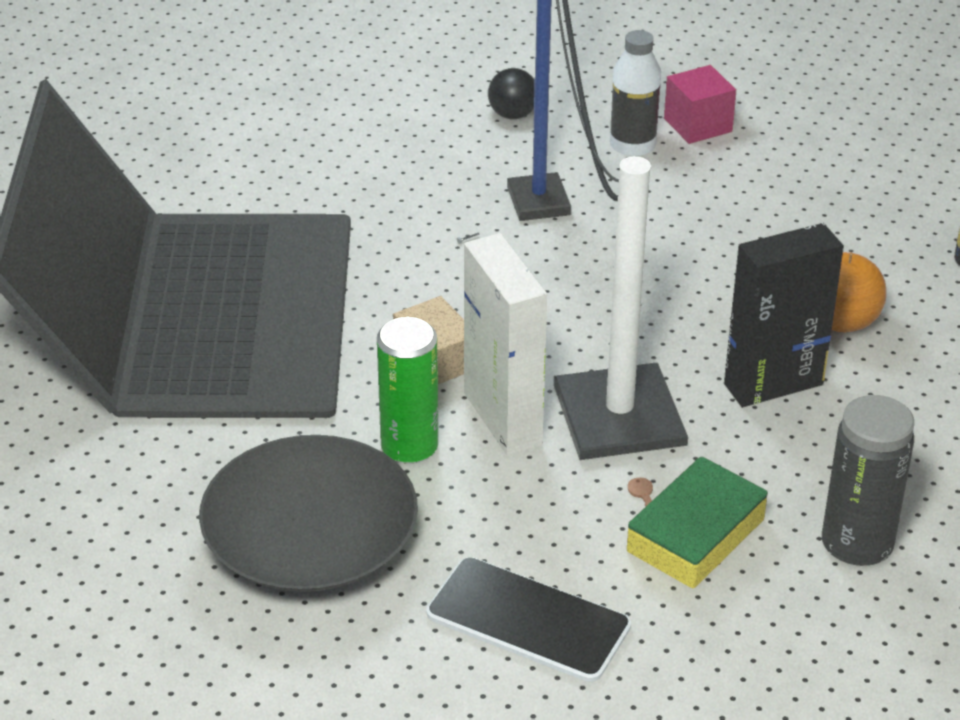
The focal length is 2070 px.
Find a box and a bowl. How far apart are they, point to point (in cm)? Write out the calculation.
Box: pixel (782, 314), depth: about 187.6 cm
Bowl: pixel (308, 512), depth: about 182.3 cm
Difference across the image: about 46.0 cm
Depth difference = 187.6 - 182.3 = 5.3 cm
Distance = sqrt(difference across the image^2 + depth difference^2) = sqrt(46.0^2 + 5.3^2) = 46.3 cm
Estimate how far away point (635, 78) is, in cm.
218.5
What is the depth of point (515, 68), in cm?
227.6
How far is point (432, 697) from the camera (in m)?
1.668
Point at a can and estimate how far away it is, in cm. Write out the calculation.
Pixel: (408, 390)
Opposite edges: (378, 391), (437, 390)
Apparent span = sqrt((437 - 378)^2 + (391 - 390)^2) = 59 px
Physical span: about 5.2 cm
Distance = focal length * physical span / apparent span = 2070 * 5.2 / 59 = 182.4 cm
